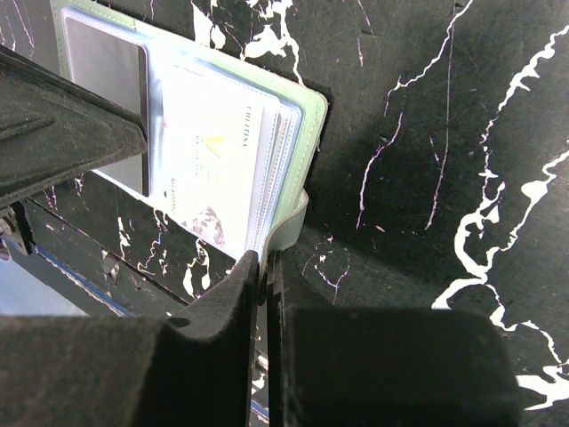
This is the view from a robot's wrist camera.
depth of pixel <40, 308>
0.453 m
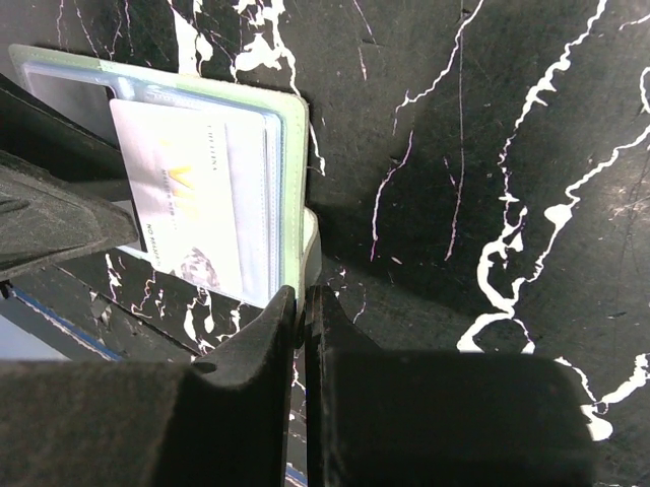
depth of pixel <386, 162>
0.137 m
